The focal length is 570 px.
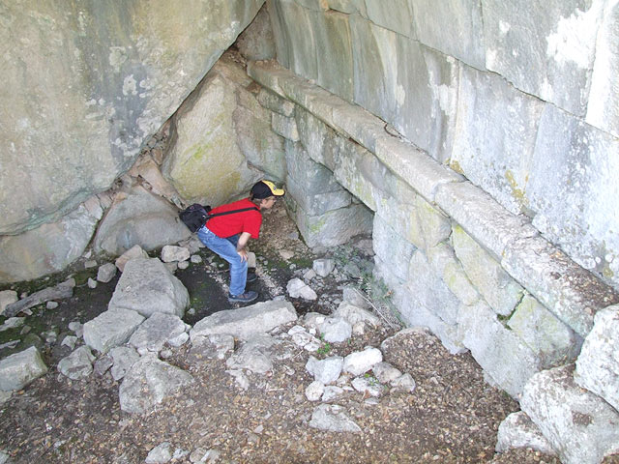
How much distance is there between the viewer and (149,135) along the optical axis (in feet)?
15.6

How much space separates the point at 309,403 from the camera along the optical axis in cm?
314

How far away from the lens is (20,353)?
3799 millimetres

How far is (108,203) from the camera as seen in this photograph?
509 centimetres

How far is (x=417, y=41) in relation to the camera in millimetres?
3043

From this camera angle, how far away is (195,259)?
5129mm

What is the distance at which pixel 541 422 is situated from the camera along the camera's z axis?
2328 mm

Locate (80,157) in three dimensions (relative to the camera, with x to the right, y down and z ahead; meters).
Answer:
(-1.82, -0.59, 4.55)

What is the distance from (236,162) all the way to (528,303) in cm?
339

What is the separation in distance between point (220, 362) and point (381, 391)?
1.06m

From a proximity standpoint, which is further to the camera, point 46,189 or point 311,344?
point 46,189

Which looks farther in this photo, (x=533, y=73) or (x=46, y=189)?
(x=46, y=189)

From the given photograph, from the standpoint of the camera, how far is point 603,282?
2279 millimetres

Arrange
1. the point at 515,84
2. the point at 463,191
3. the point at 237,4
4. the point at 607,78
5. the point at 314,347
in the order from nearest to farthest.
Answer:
1. the point at 607,78
2. the point at 515,84
3. the point at 463,191
4. the point at 314,347
5. the point at 237,4

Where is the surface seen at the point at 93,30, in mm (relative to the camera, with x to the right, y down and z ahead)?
(-1543, -1440, 4094)

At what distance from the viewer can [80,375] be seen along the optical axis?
145 inches

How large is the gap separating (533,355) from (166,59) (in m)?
3.36

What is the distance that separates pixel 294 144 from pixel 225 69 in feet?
2.92

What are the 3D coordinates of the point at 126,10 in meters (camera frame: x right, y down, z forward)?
(-1.31, -1.59, 4.11)

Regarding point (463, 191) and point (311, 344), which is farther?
point (311, 344)

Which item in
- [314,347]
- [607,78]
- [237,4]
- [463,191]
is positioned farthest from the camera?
[237,4]

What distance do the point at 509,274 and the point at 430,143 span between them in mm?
952

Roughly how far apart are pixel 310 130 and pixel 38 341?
2.63 metres
